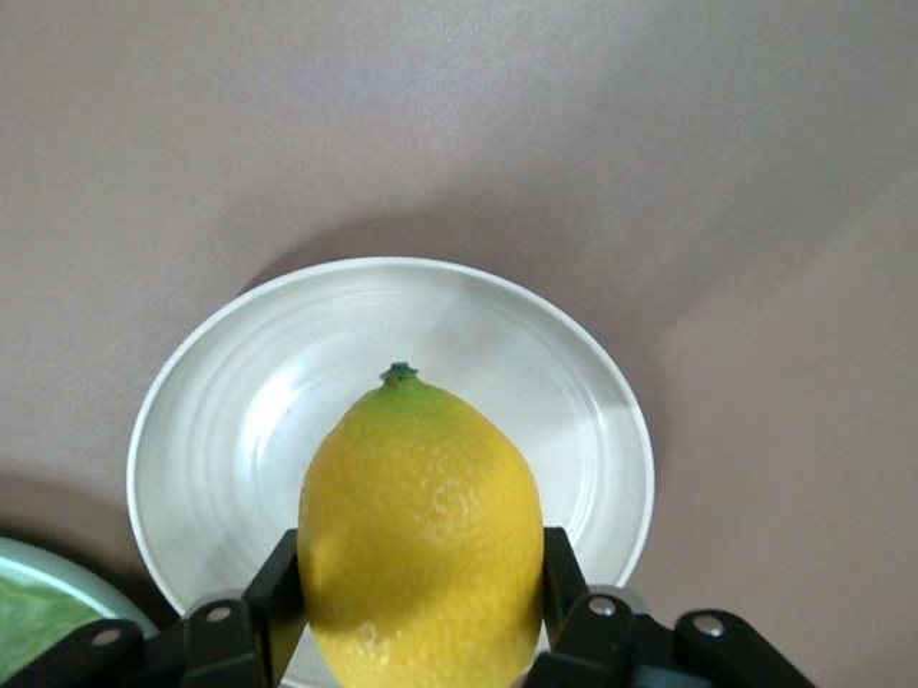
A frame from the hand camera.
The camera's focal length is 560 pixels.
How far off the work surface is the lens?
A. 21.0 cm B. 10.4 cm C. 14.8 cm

A

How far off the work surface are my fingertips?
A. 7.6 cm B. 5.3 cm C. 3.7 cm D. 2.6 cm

A

